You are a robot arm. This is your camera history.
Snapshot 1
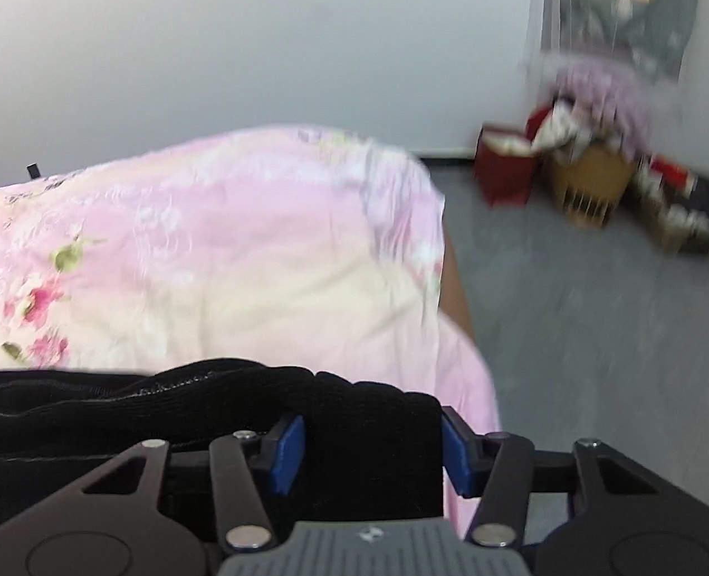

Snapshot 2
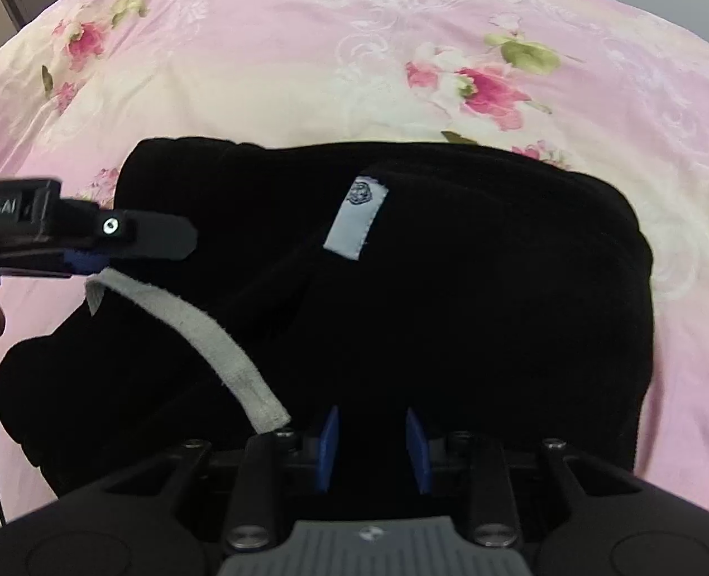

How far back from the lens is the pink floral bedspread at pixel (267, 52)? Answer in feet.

1 foot

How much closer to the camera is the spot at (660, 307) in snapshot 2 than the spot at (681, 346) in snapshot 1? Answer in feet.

3 feet

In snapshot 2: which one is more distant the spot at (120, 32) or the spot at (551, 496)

the spot at (120, 32)

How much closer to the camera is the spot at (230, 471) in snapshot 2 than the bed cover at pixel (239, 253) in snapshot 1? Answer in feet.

1 foot

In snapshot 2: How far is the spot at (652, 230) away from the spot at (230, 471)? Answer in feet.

1 foot

